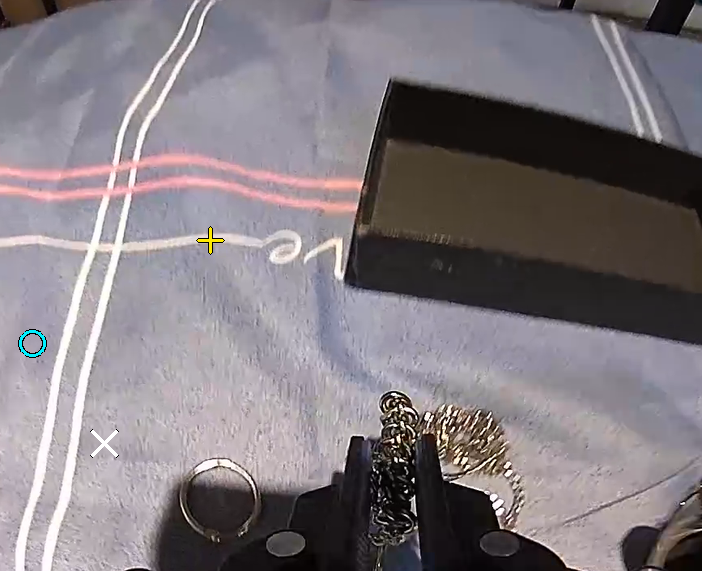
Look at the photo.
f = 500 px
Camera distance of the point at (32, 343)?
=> About 18.6 cm from the camera.
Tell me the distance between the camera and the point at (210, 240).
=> That's 21.5 cm.
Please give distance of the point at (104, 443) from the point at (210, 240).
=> Looks like 9.7 cm.
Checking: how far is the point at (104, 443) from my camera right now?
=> Estimated at 16.9 cm.
